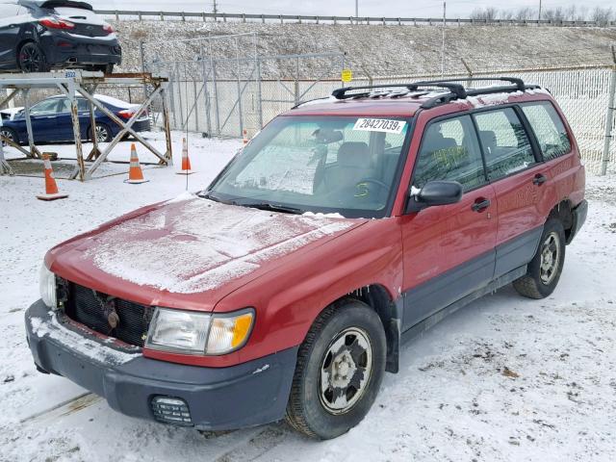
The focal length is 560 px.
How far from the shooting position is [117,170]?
1230 cm

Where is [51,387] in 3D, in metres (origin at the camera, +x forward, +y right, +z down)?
(3.55, -1.62, 0.99)

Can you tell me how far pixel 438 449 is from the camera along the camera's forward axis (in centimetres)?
288

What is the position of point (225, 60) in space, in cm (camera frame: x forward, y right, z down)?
(1797, -263, -545)

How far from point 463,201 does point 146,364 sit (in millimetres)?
2227

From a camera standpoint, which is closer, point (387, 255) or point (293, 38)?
point (387, 255)

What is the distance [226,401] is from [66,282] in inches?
48.8

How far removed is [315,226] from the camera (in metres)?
3.10

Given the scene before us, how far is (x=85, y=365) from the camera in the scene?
2.66 metres

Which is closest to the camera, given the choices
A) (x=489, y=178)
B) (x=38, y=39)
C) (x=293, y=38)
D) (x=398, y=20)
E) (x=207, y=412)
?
(x=207, y=412)

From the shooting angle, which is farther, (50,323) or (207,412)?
(50,323)

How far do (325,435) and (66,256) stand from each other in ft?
5.56

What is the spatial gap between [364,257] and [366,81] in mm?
13011

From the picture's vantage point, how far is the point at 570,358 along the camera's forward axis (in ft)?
12.6

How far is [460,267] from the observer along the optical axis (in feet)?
12.1

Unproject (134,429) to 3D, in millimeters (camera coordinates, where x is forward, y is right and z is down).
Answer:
(3076, -950, 1086)

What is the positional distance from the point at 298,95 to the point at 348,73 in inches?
93.9

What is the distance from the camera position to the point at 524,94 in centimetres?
466

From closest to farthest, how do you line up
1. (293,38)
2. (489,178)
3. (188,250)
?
(188,250), (489,178), (293,38)

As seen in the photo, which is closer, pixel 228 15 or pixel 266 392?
pixel 266 392

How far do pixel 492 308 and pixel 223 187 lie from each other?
2.46 metres

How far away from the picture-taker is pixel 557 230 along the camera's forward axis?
4902 mm

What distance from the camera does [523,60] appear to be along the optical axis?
62.5 metres
